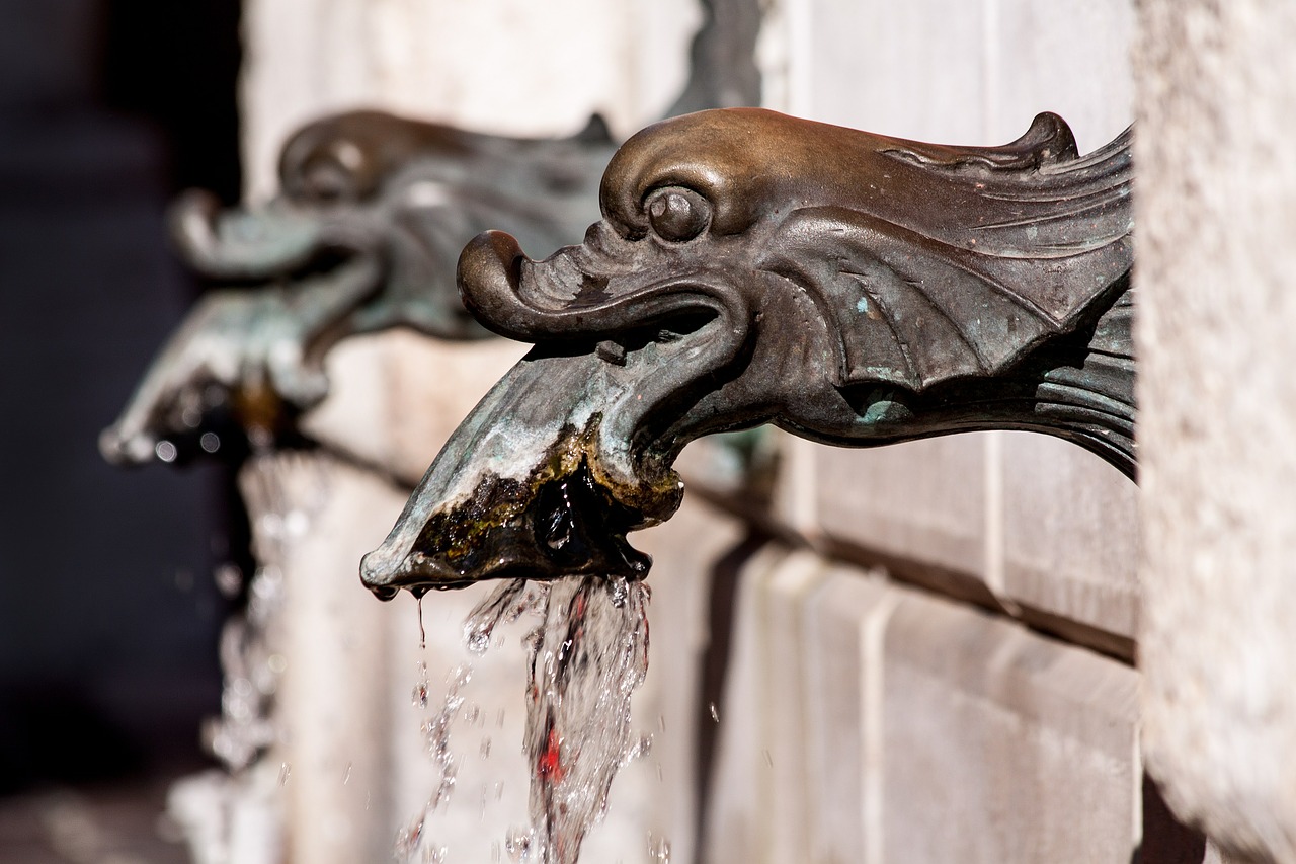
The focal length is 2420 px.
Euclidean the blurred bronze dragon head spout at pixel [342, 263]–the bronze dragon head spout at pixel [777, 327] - 636 mm
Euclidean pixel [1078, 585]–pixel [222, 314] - 591 mm
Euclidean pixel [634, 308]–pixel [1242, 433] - 230 mm
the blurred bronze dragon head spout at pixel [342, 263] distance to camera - 1416 mm
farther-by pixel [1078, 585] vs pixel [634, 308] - 254 mm
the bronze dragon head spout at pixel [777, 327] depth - 824 mm
